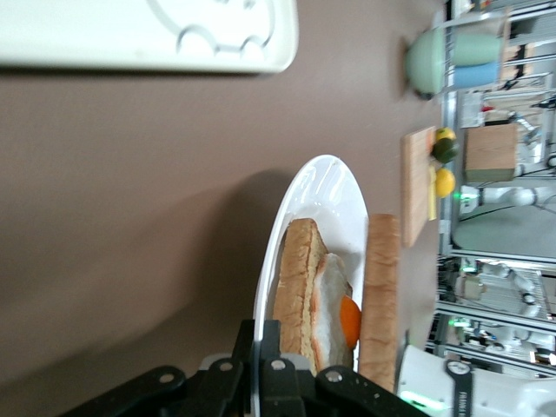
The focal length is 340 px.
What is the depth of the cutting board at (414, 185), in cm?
76.0
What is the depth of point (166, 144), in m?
0.176
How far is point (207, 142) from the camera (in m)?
0.202
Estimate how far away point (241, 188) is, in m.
0.232
